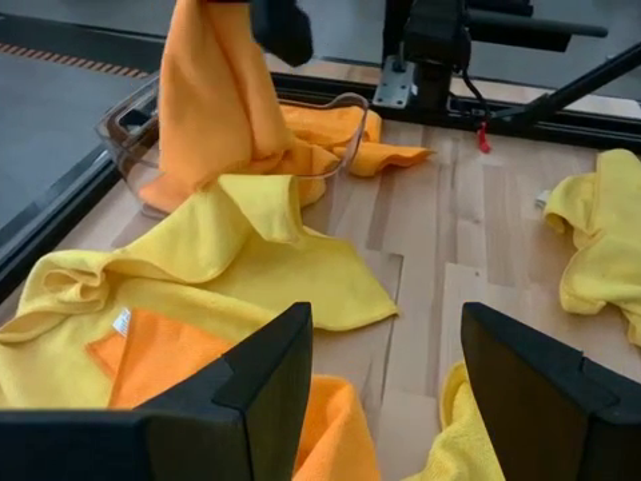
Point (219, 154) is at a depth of 41.9 cm.
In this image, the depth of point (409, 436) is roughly 32.2 cm.
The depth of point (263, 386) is 6.5 cm.
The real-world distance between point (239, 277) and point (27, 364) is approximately 18.1 cm.
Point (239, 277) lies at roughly 42.5 cm from the camera.
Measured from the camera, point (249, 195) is 38.1 cm away.
